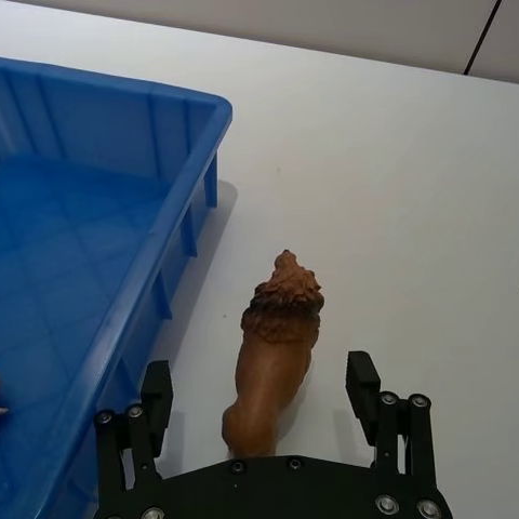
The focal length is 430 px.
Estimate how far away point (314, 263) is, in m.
0.280
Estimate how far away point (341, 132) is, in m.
0.364
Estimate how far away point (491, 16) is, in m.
0.402
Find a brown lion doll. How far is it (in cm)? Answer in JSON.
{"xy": [276, 358], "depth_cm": 17.2}
